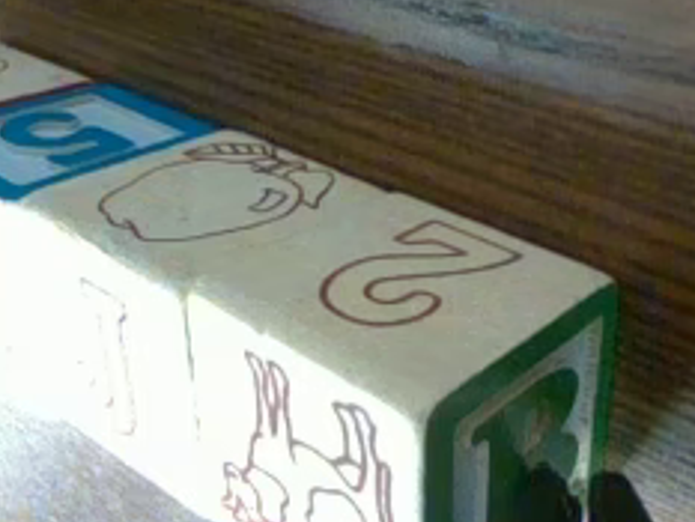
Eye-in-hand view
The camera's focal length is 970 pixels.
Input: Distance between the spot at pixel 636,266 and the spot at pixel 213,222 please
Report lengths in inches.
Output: Roughly 1.8 inches in a straight line.
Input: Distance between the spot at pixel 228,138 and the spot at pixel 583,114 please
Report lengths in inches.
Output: Roughly 2.2 inches in a straight line.
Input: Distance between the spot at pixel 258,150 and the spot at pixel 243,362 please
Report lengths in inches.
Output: Roughly 1.6 inches in a straight line.
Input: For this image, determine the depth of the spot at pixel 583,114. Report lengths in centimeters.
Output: That's 9.2 centimeters.
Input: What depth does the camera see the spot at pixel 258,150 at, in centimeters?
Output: Depth: 12.9 centimeters.
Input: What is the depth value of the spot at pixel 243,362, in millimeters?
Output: That's 96 millimeters.
